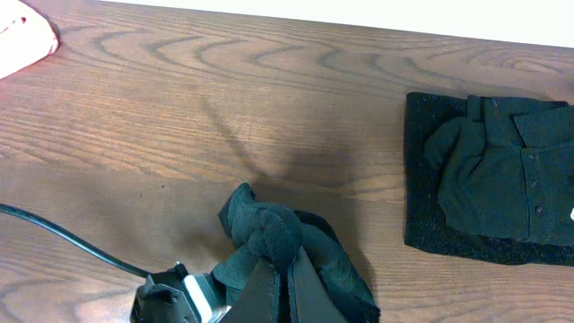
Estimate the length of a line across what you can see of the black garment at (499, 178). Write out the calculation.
Physical size ≈ 21.5 cm
Edges: (499, 98), (499, 237)
Size in pixels = 237 − 98 = 139 px
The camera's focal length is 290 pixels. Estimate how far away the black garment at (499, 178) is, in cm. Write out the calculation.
Depth = focal length × physical size ÷ size in pixels = 290 × 21.5 ÷ 139 = 44.9 cm
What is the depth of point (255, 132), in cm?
52.0
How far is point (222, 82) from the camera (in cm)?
54.6
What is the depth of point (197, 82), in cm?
54.6
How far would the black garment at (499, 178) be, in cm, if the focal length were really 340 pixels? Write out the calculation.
Depth = focal length × physical size ÷ size in pixels = 340 × 21.5 ÷ 139 = 52.6 cm
